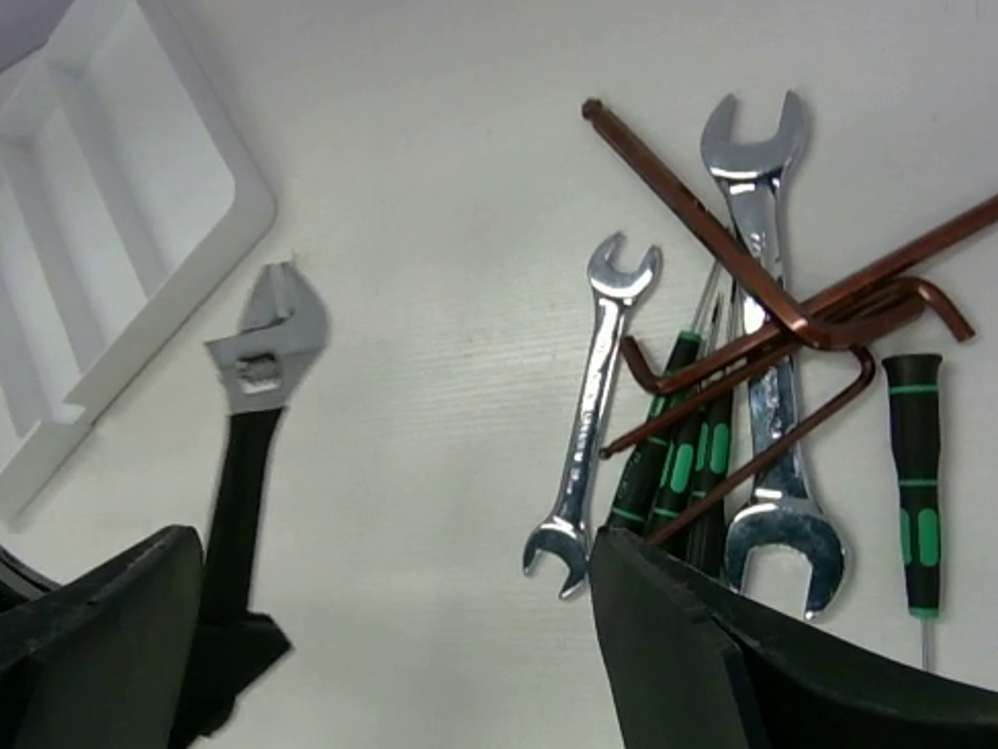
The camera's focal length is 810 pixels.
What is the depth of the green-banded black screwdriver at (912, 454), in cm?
29.9
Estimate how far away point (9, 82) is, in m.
0.72
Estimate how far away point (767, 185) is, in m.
0.34
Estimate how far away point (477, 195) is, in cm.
42.4
